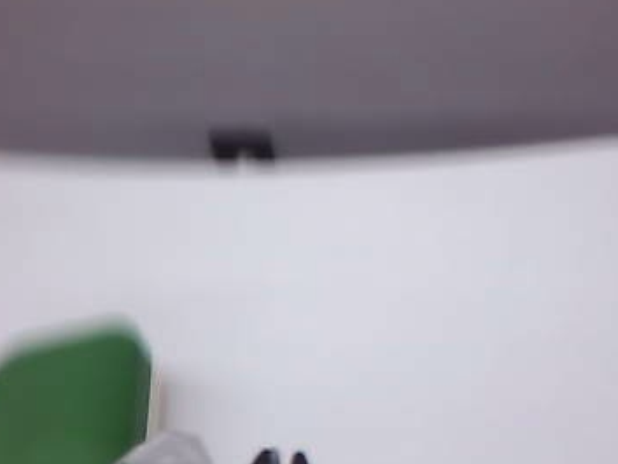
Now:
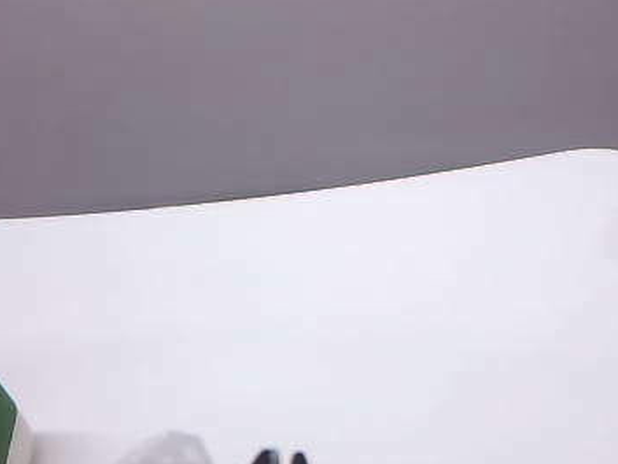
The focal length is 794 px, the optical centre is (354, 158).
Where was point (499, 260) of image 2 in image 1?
[541, 245]
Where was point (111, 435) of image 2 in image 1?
[222, 374]
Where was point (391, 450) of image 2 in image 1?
[449, 403]
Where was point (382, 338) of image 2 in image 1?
[441, 308]
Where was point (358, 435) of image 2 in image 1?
[422, 388]
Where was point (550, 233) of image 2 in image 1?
[585, 224]
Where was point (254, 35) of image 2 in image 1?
out of view
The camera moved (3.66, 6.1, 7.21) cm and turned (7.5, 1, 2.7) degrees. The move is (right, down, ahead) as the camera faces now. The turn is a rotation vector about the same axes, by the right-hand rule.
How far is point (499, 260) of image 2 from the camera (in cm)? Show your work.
Same point in image 1: (541, 245)
Lens distortion: small
With the camera's turn undone = (541, 245) rotated by (-7.5, -1, -2.7) degrees = (537, 343)
Disparity in y = 343 − 260 = 83 px
Pixels from centre = 343 − 158 = 185 px
Depth = (focal length × move down − pixels from centre × move ahead) / disparity = (794 × 6.1 − 185 × 7.21) / 83 = (4843.4 − 1333.85) / 83 = 3509.55 / 83 = 42.3 cm
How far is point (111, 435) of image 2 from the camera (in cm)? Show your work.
Same point in image 1: (222, 374)
Lens distortion: small
With the camera's turn undone = (222, 374) rotated by (-7.5, -1, -2.7) degrees = (215, 498)
Disparity in x = 215 − 111 = 104 px
Pixels from centre = 215 − 354 = -139 px
Depth = (focal length × move right − pixels from centre × move ahead) / disparity = (794 × 3.66 − (-139) × 7.21) / 104 = (2906.04 − (-1002.19)) / 104 = 3908.23 / 104 = 37.6 cm
